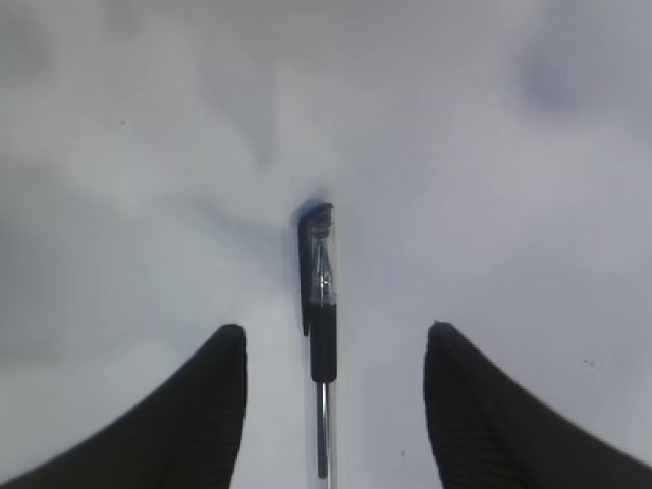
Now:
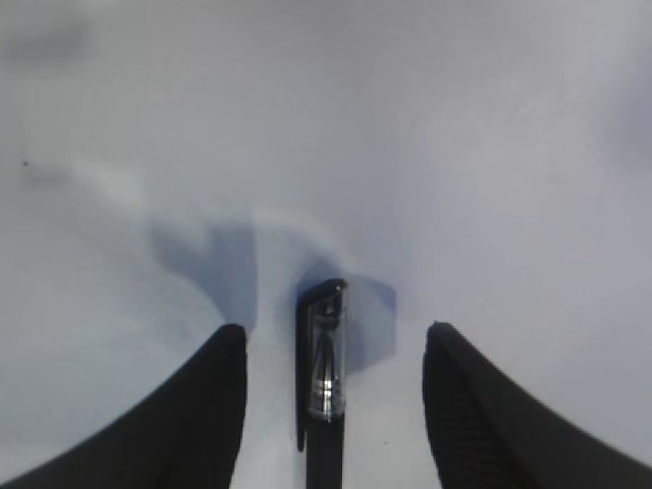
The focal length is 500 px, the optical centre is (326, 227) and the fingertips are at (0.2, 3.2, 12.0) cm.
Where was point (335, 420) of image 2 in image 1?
[329, 306]
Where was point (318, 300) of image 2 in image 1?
[313, 216]
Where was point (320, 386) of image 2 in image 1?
[318, 280]
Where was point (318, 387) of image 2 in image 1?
[316, 282]
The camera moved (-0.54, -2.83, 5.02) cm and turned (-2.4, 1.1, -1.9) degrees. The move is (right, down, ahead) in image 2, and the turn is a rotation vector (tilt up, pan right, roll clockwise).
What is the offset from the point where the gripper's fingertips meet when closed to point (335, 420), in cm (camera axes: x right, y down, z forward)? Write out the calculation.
Match in image 1: (329, 306)
Lens distortion: small
Without the rotation = (329, 306) rotated by (2.4, -1.1, 1.9) degrees = (317, 285)
Parallax in y = 285 − 420 = -135 px
Pixels from centre = 285 − 227 = 58 px
Depth = (focal length × move down − pixels from centre × move ahead) / parallax = (500 × (-2.83) − 58 × 5.02) / (-135) = (-1415 − 291.16) / (-135) = -1706.16 / (-135) = 12.6 cm
Right of the camera = (x − centre x) × depth / focal length = (335 − 326) × 12.6 / 500 = 0.2 cm
Down from the camera = (y − centre y) × depth / focal length = (420 − 227) × 12.6 / 500 = 4.9 cm
From the fingertips = (right, down, depth) − fingertips = (0.2, 4.9, 12.6) − (0.2, 3.2, 12.0) = (0.0, 1.7, 0.6) cm
If I closed now, would that point be between the fingertips? no
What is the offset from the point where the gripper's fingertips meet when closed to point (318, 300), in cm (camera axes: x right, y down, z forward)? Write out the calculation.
Match in image 1: (313, 216)
Lens distortion: small
Without the rotation = (313, 216) rotated by (2.4, -1.1, 1.9) degrees = (304, 194)
Parallax in y = 194 − 300 = -106 px
Pixels from centre = 194 − 227 = -33 px
Depth = (focal length × move down − pixels from centre × move ahead) / parallax = (500 × (-2.83) − (-33) × 5.02) / (-106) = (-1415 − (-165.66)) / (-106) = -1249.34 / (-106) = 11.8 cm
Right of the camera = (x − centre x) × depth / focal length = (318 − 326) × 11.8 / 500 = -0.2 cm
Down from the camera = (y − centre y) × depth / focal length = (300 − 227) × 11.8 / 500 = 1.7 cm
From the fingertips = (right, down, depth) − fingertips = (-0.2, 1.7, 11.8) − (0.2, 3.2, 12.0) = (-0.4, -1.5, -0.2) cm
If I closed now, would that point be between the fingertips? maybe
